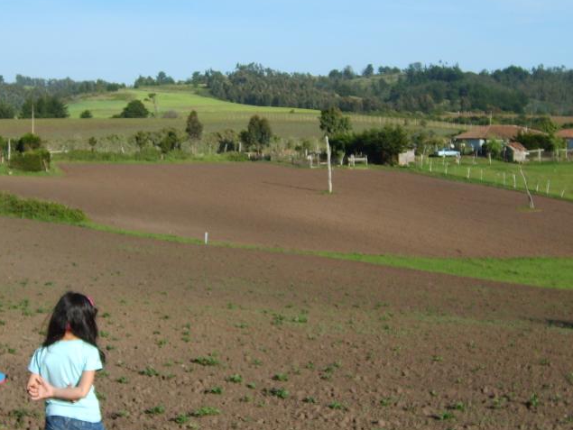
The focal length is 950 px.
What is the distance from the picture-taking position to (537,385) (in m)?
11.8

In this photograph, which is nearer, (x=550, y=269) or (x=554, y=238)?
(x=550, y=269)

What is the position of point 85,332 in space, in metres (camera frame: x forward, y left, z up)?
(5.85, 1.25, -0.73)

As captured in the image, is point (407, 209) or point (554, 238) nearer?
point (554, 238)

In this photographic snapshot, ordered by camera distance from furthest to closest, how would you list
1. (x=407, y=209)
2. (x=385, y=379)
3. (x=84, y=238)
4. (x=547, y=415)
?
1. (x=407, y=209)
2. (x=84, y=238)
3. (x=385, y=379)
4. (x=547, y=415)

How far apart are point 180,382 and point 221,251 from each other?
22.7 meters

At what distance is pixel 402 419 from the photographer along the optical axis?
374 inches

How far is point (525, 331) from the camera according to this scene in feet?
58.6

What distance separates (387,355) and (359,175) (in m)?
62.3

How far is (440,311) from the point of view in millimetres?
21680

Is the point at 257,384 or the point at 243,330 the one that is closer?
the point at 257,384

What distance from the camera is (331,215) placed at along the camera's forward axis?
50.7 metres

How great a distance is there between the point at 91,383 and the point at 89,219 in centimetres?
3837

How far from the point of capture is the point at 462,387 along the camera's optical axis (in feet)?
37.9

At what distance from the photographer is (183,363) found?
1236 cm

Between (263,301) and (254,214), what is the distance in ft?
93.9

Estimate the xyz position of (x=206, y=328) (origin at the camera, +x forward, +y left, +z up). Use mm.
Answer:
(15761, 1338, -1894)

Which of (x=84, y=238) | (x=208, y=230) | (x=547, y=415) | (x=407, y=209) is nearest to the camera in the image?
(x=547, y=415)

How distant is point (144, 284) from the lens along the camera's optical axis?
22.7m

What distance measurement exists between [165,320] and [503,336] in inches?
233

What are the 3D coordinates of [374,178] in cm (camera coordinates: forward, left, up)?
(7352, -675, 285)

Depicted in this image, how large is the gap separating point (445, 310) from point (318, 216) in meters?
27.9

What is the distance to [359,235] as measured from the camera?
43693mm
